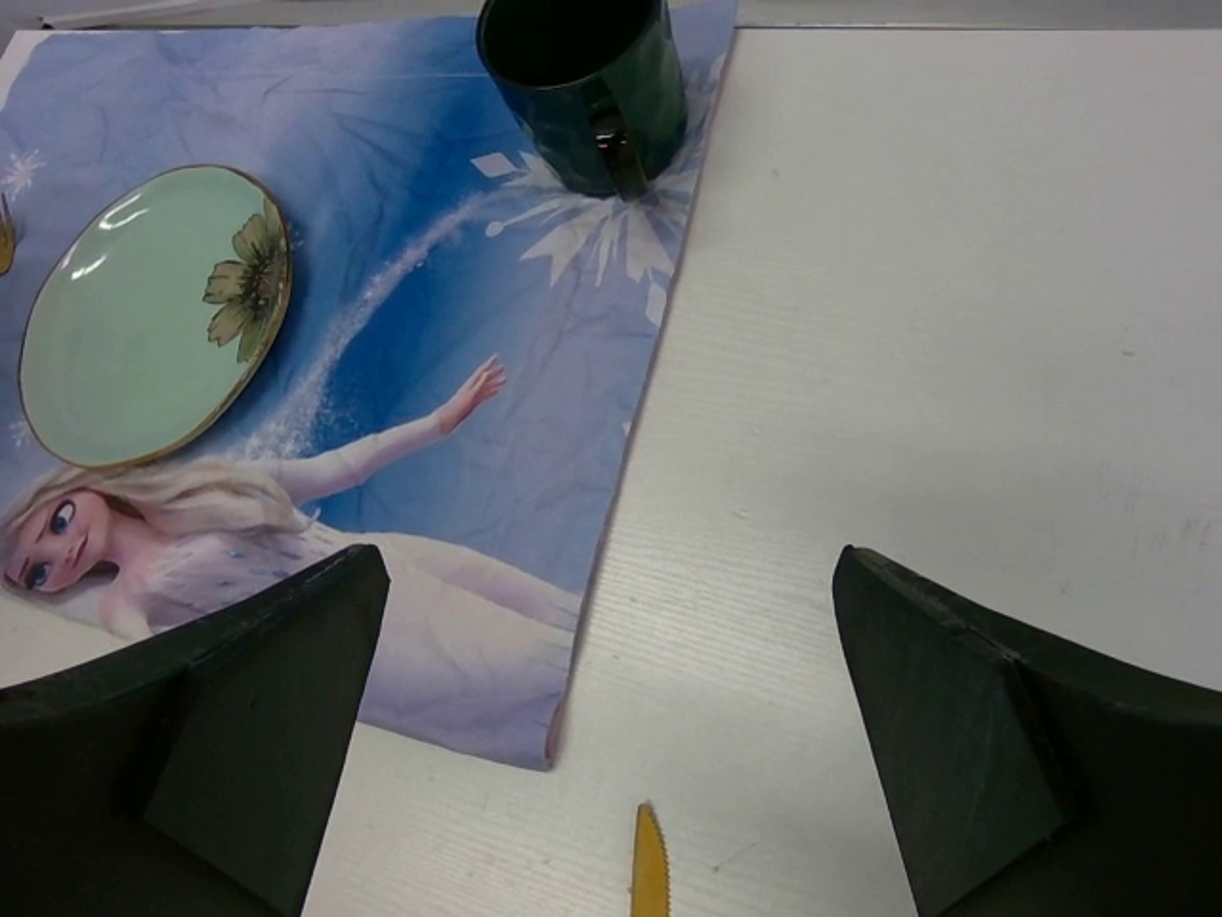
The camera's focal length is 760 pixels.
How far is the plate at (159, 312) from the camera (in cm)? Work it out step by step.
True size ≈ 20.1 cm
Edges: (50, 451), (262, 185)
Size in the image = √((262 - 50)² + (451 - 185)²) = 340 px
Distance from the camera = focal length · true size / size in the image = 760 · 20.1 / 340 = 44.9 cm
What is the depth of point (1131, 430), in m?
0.30
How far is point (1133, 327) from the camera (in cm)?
30.9
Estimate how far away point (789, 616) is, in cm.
31.2
